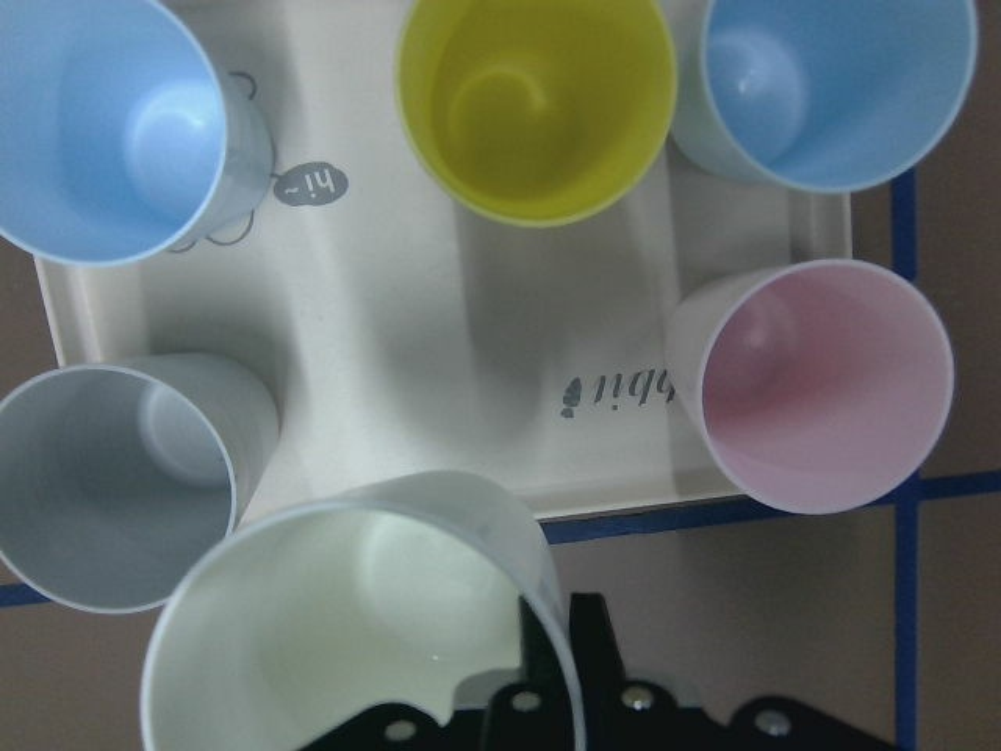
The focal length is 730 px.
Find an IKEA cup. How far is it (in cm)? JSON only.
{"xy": [810, 368], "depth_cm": 27.3}
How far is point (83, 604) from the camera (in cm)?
21.1
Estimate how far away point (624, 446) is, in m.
0.297
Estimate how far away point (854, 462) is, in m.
0.232
